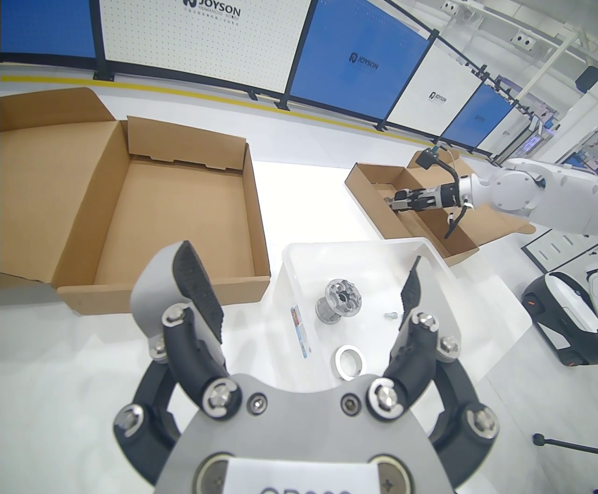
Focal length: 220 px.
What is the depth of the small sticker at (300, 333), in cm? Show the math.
Actual size ≈ 5.7 cm
Edge pixels: (292, 307), (308, 355)
Apparent size = √((308 - 292)² + (355 - 307)²) = 51 px
Depth = focal length × actual size / apparent size = 220 × 5.7 / 51 = 24.6 cm
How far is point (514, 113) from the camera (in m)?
3.09
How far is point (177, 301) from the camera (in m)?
0.08
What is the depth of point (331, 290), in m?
0.33
